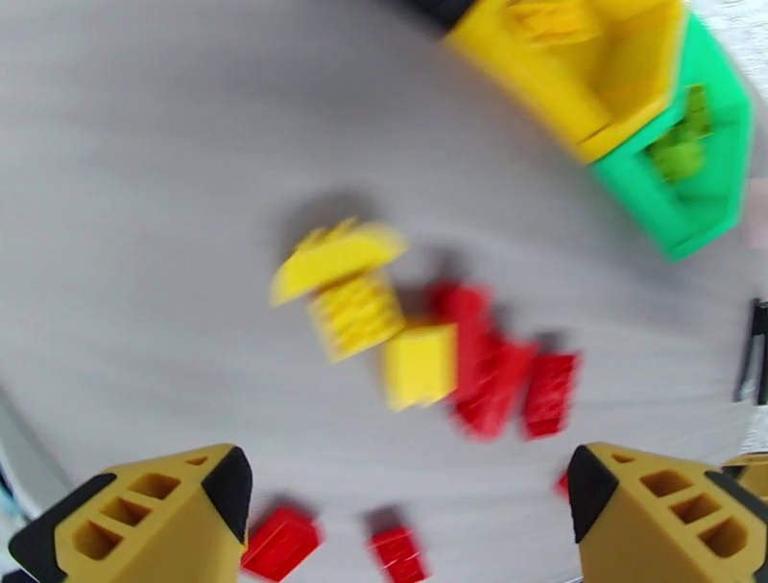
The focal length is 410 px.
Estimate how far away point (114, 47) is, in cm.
16.2
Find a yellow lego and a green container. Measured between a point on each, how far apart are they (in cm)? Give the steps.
Yellow lego: at (420, 357), depth ~ 20.8 cm
Green container: at (684, 213), depth ~ 26.3 cm
Offset in the image plane ~ 24.4 cm
Depth offset = 26.3 - 20.8 = 5.5 cm
Straight-line distance = sqrt(offset in the image plane**2 + depth offset**2) = sqrt(24.4**2 + 5.5**2) = 25.0 cm
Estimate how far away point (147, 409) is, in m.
0.198
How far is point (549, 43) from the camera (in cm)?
21.6
